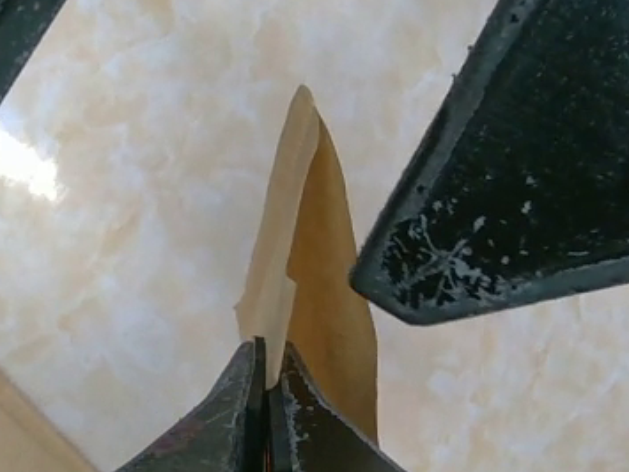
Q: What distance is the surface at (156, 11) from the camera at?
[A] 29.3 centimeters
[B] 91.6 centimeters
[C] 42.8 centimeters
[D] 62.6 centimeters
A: A
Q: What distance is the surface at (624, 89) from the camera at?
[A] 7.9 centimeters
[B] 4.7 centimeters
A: A
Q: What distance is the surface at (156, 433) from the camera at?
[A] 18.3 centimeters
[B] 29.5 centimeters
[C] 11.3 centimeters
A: B
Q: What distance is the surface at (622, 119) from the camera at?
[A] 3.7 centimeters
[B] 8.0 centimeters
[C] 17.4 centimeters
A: B
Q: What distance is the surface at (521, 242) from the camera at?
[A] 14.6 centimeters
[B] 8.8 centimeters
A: B
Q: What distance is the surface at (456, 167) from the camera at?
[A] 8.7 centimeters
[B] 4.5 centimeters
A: A
